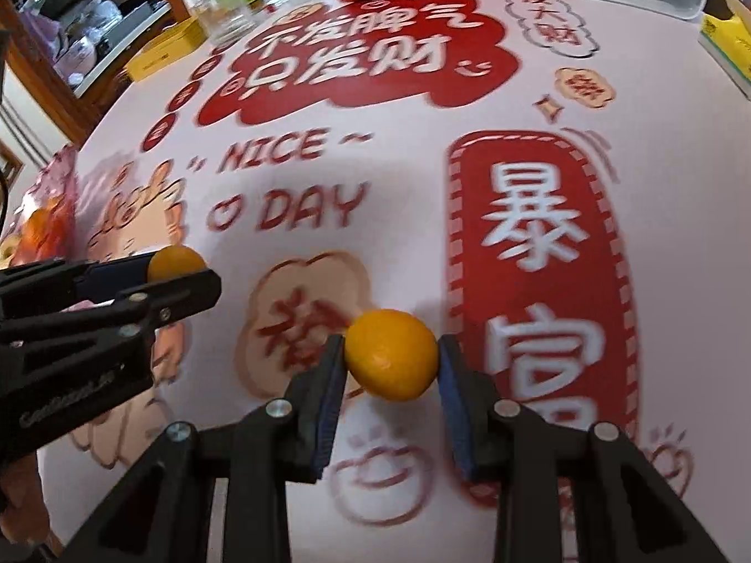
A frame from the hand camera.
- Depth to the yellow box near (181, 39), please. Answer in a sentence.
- Measured from the camera, the yellow box near (181, 39) is 0.414 m away.
